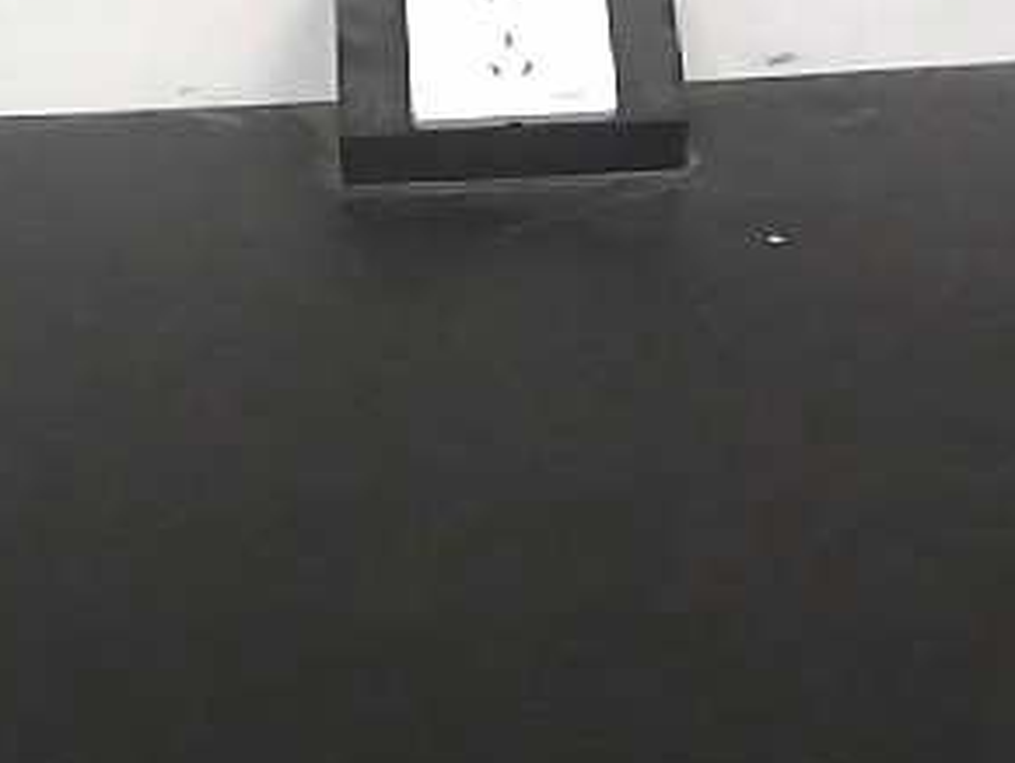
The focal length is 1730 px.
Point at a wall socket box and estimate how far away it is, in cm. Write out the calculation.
Position in the image: (491, 61)
Endpoints: (339, 71), (682, 53)
Size in the image = sqrt((682 - 339)^2 + (71 - 53)^2) = 343 px
Actual size ≈ 14.6 cm
Distance from the camera = focal length * actual size / size in the image = 1730 * 14.6 / 343 = 73.6 cm
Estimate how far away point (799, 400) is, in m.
0.59
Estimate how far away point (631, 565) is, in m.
0.53
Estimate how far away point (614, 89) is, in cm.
72.9
